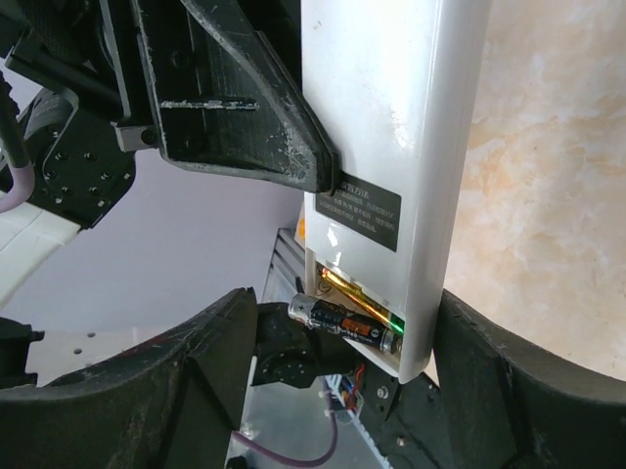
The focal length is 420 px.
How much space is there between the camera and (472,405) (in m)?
0.094

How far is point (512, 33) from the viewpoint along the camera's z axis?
361 mm

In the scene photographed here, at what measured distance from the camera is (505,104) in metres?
0.363

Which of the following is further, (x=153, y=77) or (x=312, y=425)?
(x=312, y=425)

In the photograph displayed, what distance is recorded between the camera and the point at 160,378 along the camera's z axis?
78 millimetres

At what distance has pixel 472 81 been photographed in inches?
3.61

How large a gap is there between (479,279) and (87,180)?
31.5 cm

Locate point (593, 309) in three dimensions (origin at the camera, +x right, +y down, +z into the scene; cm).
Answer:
(20.0, 5.3, 28.2)

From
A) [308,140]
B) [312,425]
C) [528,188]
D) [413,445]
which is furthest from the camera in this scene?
[312,425]

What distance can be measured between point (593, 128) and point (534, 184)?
0.195 feet

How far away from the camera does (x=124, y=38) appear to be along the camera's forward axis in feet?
0.532

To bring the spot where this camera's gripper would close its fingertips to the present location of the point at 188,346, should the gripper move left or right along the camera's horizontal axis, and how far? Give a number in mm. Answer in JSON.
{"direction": "left", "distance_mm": 36}

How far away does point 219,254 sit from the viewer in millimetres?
759

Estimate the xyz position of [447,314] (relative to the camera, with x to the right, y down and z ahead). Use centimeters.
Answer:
(3.9, 2.3, 11.8)

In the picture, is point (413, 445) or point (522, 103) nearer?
point (522, 103)

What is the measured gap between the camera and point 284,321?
0.467m

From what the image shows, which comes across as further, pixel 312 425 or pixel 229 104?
pixel 312 425

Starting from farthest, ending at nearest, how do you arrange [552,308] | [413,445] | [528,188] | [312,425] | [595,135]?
[312,425]
[413,445]
[528,188]
[552,308]
[595,135]

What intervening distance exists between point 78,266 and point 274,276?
1.013 ft

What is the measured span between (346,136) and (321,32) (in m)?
0.028

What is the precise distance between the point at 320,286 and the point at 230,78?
0.079 m

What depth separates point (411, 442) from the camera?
42.8 centimetres

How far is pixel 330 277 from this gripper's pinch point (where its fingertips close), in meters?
0.007

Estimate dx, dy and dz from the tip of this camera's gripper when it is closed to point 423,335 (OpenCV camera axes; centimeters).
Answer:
(2.3, 0.9, -2.4)

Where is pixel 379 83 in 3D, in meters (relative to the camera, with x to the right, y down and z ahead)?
(0.016, -0.036, 0.100)

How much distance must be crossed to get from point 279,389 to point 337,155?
0.679 meters

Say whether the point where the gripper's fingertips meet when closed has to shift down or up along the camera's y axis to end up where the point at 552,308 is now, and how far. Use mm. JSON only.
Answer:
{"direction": "down", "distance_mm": 36}
